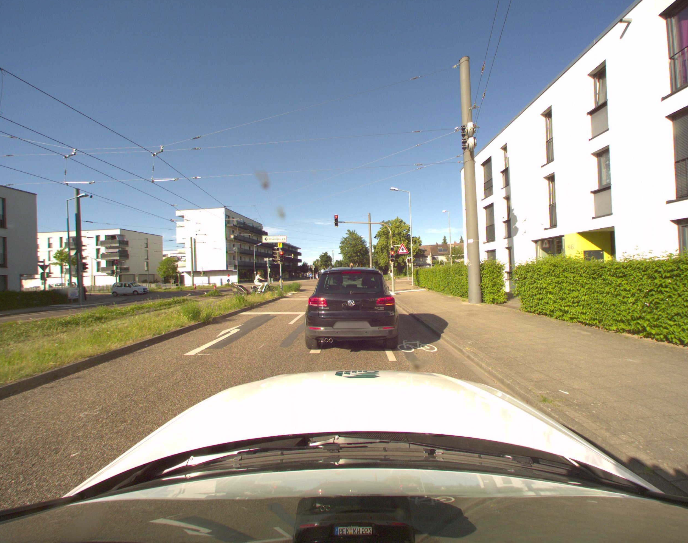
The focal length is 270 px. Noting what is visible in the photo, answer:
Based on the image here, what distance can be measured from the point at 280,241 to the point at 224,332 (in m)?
13.4

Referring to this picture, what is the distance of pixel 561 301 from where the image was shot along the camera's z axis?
6573mm

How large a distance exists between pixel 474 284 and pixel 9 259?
107 feet

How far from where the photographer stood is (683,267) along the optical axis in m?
4.02

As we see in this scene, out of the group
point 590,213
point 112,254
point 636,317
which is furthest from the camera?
point 112,254

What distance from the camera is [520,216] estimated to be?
13.4 m

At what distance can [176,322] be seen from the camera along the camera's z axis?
7642 millimetres

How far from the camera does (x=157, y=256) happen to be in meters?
71.4

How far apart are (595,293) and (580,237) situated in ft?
19.7

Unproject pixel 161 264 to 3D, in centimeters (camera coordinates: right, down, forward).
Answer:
(-4007, -149, 6017)

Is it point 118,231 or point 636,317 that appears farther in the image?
point 118,231

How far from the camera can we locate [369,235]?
51645 mm

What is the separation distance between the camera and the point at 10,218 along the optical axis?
2135 centimetres

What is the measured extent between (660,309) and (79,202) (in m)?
36.5

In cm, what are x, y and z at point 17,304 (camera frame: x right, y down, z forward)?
(-2146, 216, 1839)

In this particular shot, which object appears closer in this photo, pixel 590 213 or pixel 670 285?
pixel 670 285

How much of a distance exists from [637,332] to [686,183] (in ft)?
17.2

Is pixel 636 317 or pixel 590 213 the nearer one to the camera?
pixel 636 317

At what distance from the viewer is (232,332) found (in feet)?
22.8

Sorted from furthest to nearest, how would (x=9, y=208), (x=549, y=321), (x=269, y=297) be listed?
1. (x=9, y=208)
2. (x=269, y=297)
3. (x=549, y=321)

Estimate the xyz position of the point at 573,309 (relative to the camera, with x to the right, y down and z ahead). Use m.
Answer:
(5.59, 0.91, 6.27)

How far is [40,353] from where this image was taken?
567 centimetres

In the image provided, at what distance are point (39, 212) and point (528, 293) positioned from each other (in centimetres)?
3488
